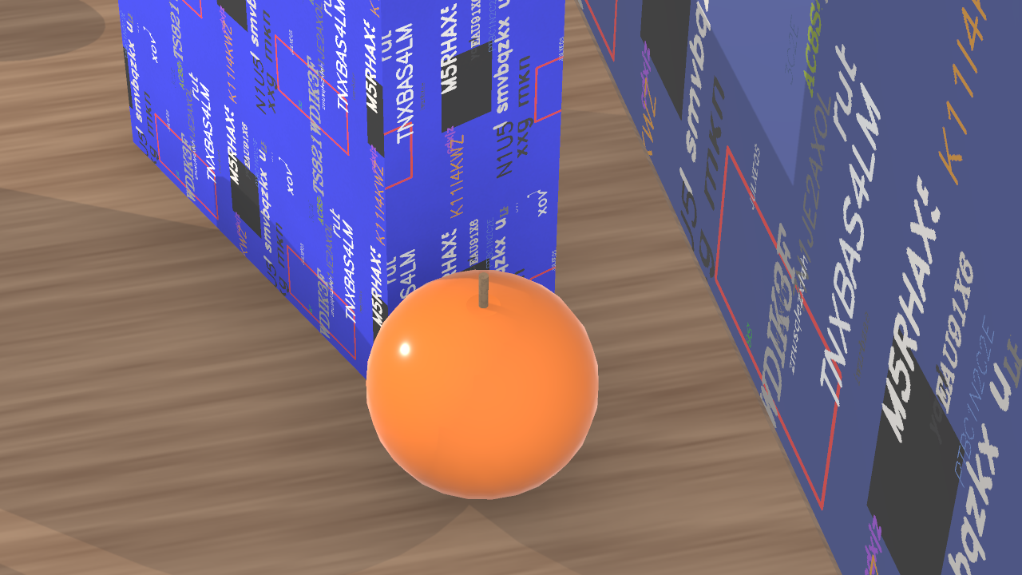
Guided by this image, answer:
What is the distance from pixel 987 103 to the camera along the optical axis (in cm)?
64.7

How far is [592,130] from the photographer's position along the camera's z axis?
0.799 metres

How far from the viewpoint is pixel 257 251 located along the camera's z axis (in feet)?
2.436

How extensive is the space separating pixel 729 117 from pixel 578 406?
0.785 feet

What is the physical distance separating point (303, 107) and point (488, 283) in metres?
0.073

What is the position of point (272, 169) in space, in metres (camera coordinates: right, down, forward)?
(-0.066, -0.033, 0.710)

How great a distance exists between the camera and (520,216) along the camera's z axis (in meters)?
0.695

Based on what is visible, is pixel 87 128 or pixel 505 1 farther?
pixel 87 128

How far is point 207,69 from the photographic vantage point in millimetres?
720

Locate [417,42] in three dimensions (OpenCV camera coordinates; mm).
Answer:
(-23, -61, 632)

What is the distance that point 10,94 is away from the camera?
2.652 feet

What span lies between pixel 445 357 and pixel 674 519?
3.16 inches

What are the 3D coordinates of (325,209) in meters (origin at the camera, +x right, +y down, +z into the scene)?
(-0.050, -0.021, 0.691)

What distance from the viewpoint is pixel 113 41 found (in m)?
0.830

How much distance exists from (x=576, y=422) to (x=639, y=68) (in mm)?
345

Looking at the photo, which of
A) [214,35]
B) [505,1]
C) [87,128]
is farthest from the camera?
[87,128]

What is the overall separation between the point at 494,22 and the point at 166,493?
15.5cm

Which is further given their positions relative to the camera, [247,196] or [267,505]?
[247,196]

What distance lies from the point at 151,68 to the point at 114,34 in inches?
3.30

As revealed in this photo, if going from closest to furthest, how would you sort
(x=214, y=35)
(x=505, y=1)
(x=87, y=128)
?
(x=505, y=1)
(x=214, y=35)
(x=87, y=128)

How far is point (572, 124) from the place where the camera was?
0.802 meters

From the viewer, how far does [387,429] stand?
2.161ft

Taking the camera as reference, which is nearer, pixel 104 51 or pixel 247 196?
pixel 247 196
